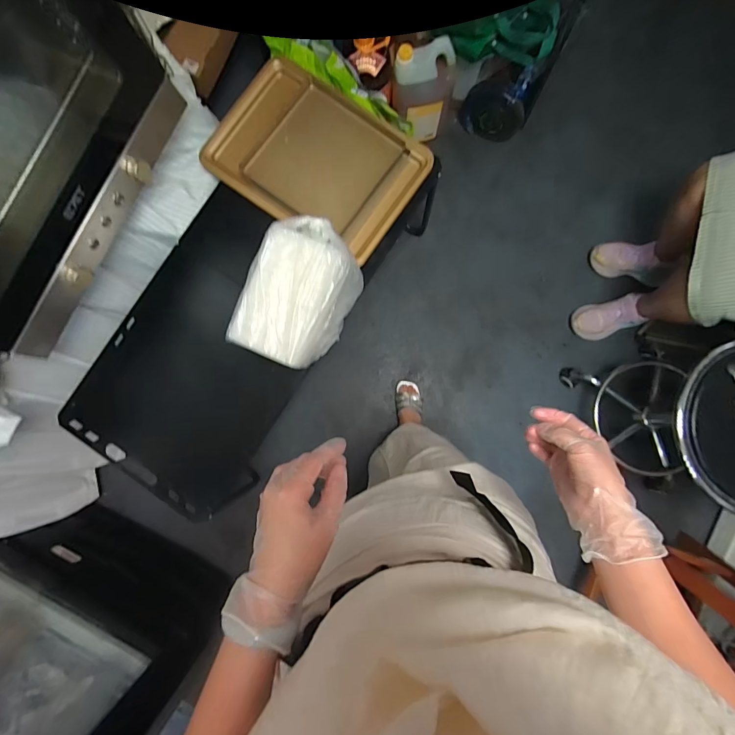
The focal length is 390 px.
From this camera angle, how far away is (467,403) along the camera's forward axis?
135.8 centimetres

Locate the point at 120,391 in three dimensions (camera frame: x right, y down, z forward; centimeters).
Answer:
(-60.9, 6.0, 95.2)

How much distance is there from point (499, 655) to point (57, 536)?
1.37m

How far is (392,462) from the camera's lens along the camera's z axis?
1054mm

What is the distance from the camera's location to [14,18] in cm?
88.7

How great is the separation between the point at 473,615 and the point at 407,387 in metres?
1.15

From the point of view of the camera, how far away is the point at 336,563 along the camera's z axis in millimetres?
378

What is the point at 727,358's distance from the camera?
830 mm

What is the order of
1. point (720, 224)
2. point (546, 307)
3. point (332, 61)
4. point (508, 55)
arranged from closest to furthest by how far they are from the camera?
1. point (720, 224)
2. point (332, 61)
3. point (508, 55)
4. point (546, 307)

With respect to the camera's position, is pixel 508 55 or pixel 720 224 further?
pixel 508 55

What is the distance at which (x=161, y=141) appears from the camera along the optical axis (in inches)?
31.46

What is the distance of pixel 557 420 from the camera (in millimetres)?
439

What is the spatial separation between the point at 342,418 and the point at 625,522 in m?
1.04

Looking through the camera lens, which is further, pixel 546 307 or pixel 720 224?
pixel 546 307

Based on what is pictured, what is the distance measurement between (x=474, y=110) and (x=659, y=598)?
1.54 meters

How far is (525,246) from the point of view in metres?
1.46

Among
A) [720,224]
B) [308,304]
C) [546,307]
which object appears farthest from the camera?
[546,307]

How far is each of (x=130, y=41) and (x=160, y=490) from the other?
2.947 ft

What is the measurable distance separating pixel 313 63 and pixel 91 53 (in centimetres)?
63.2

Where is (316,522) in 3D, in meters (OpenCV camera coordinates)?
(-0.042, 0.130, 0.323)

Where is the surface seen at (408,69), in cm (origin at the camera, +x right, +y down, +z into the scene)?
(12.4, -90.3, 117.1)

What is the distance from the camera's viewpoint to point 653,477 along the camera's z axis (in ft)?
4.14

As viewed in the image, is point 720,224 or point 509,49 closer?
point 720,224
